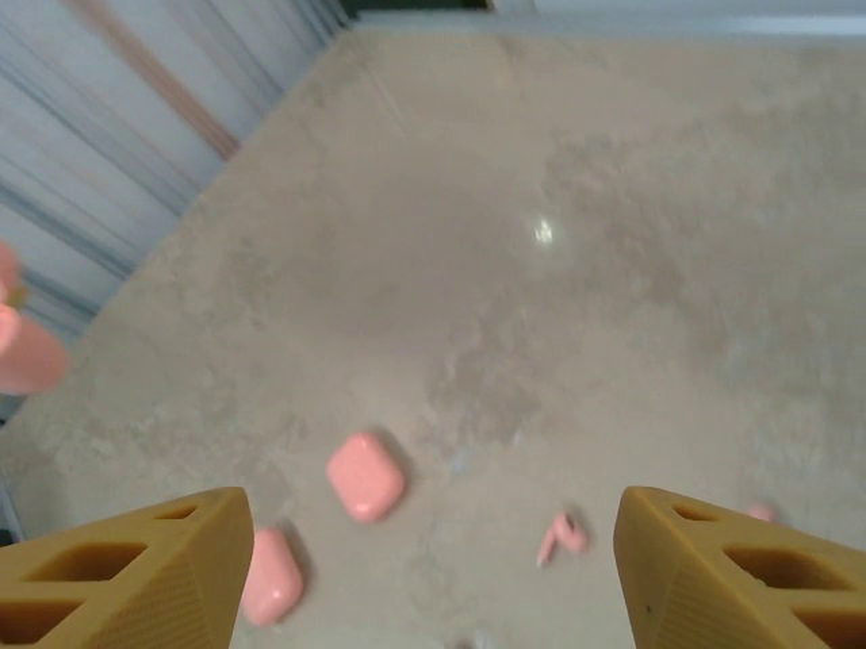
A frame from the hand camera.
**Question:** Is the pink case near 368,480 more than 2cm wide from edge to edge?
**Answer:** yes

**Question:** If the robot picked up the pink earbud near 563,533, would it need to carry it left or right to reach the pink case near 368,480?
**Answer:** left

